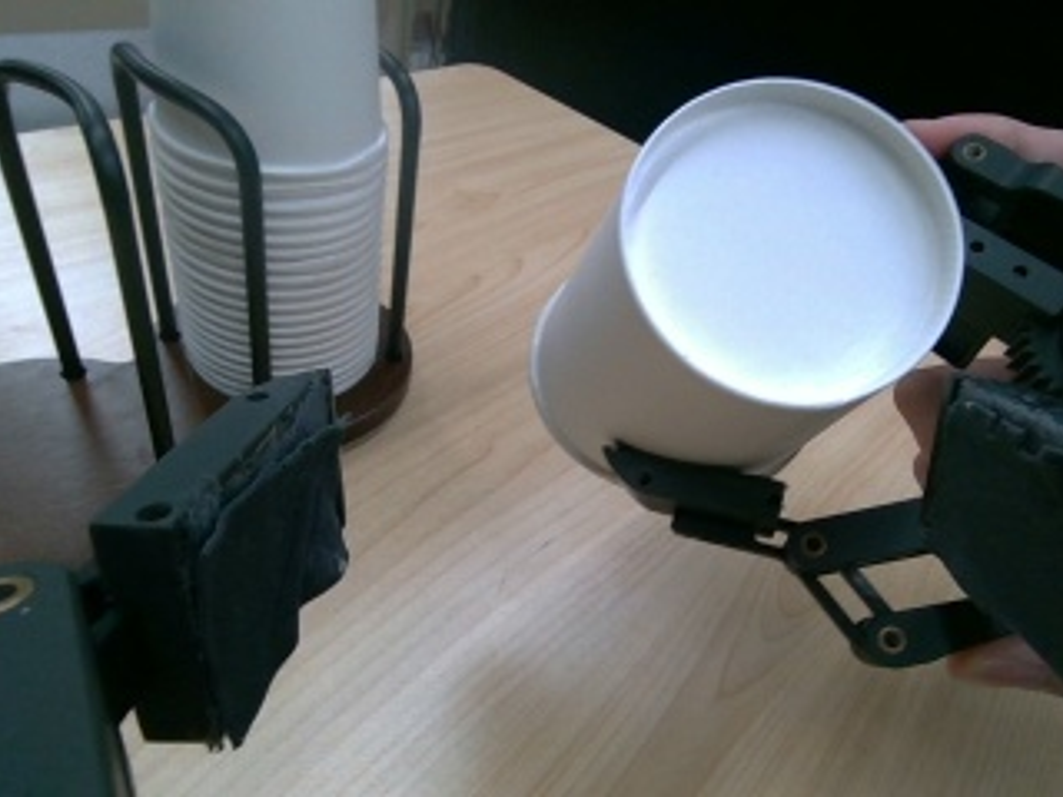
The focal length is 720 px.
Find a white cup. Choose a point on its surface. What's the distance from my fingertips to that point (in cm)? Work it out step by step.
Where the fingertips would meet: at (627, 439), depth ≈ 11.2 cm
White cup: at (755, 300), depth ≈ 11.2 cm
Forward = object depth - fingertip depth = 11.2 - 11.2 = 0.0 cm
Right of the fingertips ≈ 2.0 cm
Down from the fingertips ≈ -2.2 cm
Total distance = √(forward² + right² + down²) = √(0.0² + 2.0² + (-2.2)²) = 3.0 cm
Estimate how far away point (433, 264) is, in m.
0.40
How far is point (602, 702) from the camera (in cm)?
22.9
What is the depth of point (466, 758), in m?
0.21
